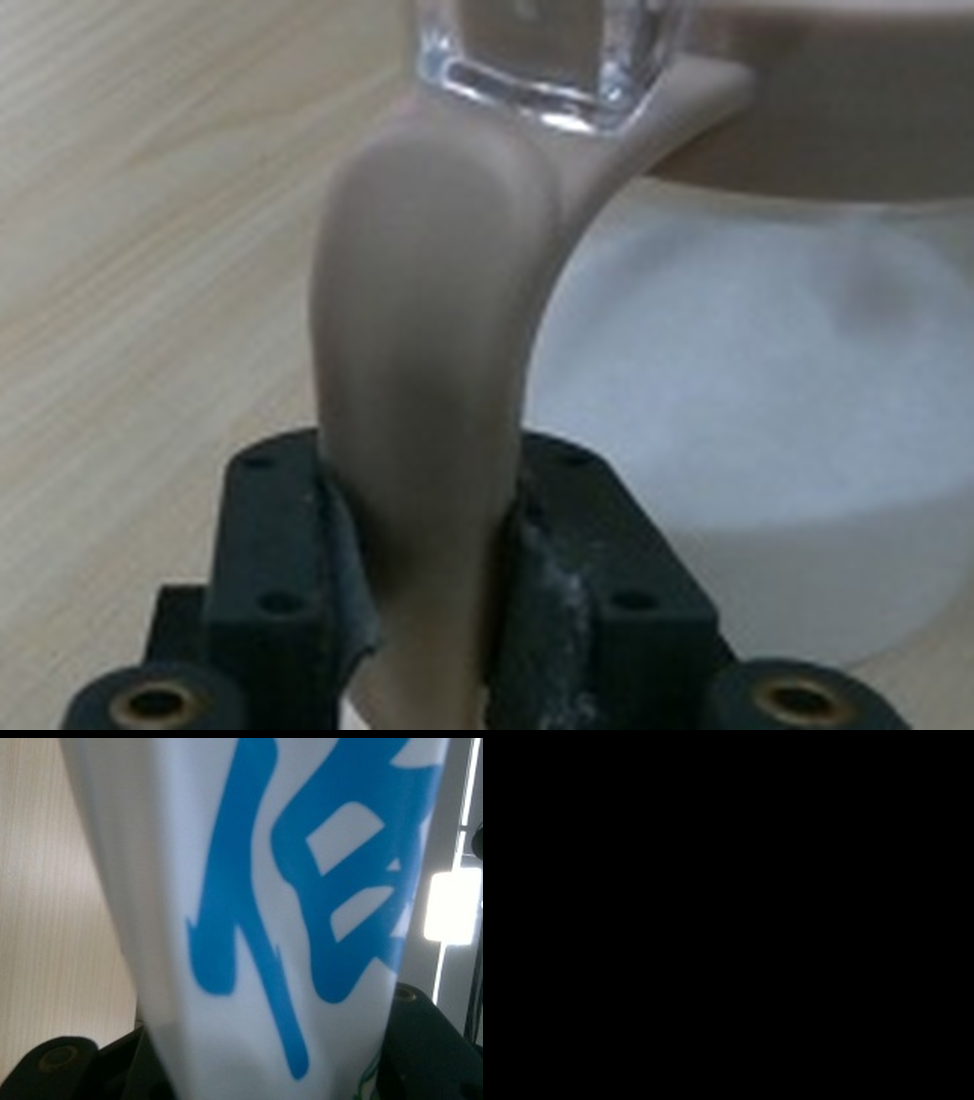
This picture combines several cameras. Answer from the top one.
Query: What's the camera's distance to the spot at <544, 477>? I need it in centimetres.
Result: 9.1 cm.
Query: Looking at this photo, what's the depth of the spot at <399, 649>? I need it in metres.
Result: 0.087 m.
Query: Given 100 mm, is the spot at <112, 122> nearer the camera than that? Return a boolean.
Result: False
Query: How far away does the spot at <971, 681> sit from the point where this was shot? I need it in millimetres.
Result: 150 mm.
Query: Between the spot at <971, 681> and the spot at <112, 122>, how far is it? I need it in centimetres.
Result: 19.7 cm.
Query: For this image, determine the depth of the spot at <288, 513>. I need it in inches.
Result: 3.3 in.
